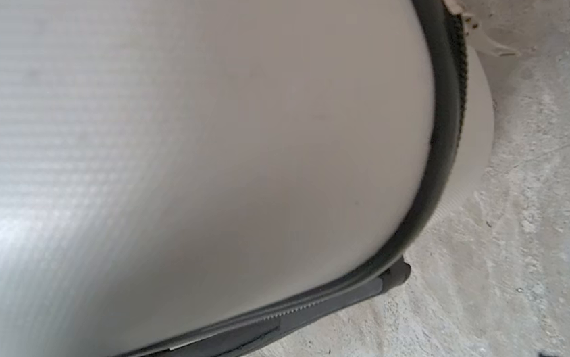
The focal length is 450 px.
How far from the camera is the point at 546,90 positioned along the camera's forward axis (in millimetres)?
189

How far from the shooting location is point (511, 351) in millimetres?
206

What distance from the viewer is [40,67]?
0.200 feet

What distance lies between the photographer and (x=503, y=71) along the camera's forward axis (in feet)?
0.659

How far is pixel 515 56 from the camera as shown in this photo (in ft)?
0.646

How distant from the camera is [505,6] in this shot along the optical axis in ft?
0.651

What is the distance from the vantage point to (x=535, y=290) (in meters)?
0.198

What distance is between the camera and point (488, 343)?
0.213 m

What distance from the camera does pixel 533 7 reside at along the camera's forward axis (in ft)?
0.624

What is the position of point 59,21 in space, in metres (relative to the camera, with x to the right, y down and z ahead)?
(-0.029, -0.019, 0.060)

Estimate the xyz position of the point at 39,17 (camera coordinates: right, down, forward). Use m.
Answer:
(-0.031, -0.020, 0.060)
